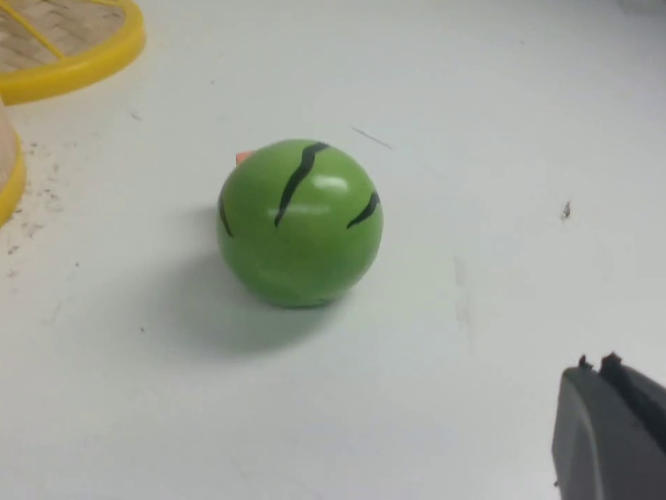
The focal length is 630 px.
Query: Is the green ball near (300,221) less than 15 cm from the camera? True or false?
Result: False
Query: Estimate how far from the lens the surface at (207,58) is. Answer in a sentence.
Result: That's 52.2 cm.
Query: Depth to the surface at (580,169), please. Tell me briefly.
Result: Somewhere near 39.5 cm.
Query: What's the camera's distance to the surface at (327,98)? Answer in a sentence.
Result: It's roughly 46.9 cm from the lens.
